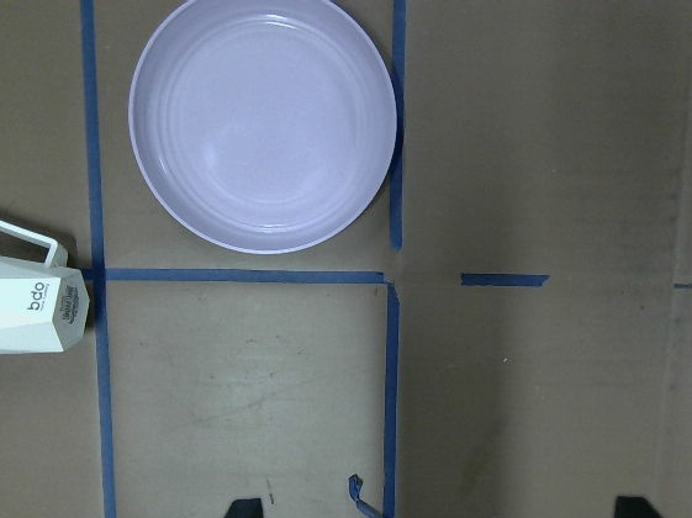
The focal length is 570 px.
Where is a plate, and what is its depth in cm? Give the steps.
Position in the image: (264, 117)
Edges: (130, 127), (395, 127)
Apparent size = 395 − 130 = 265 px
True size ≈ 20.1 cm
Depth = focal length × true size ÷ apparent size = 570 × 20.1 ÷ 265 = 43.2 cm
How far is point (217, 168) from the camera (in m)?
0.453
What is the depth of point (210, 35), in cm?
43.5
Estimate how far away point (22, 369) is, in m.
0.475
